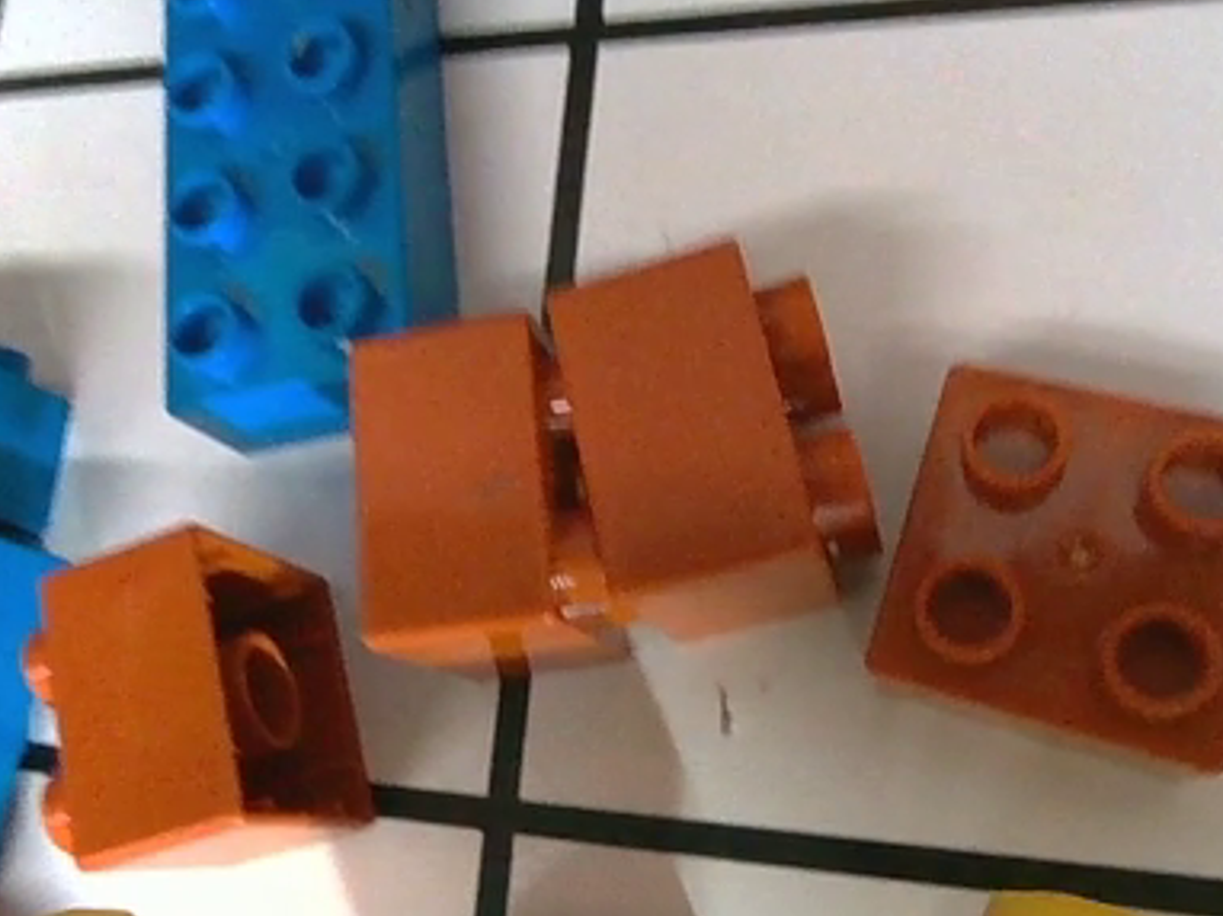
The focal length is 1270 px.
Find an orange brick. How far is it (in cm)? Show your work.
Pixel: (1086, 558)
Edge pixels: (1045, 726), (1126, 399)
Apparent size = sqrt((1126 - 1045)**2 + (726 - 399)**2) = 337 px
Real size ~ 3.1 cm
Distance = focal length * real size / apparent size = 1270 * 3.1 / 337 = 11.7 cm
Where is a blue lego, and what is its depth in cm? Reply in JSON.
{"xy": [305, 62], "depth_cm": 15.2}
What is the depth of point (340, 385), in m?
0.146
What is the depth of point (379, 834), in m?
0.148
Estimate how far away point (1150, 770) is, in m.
0.126
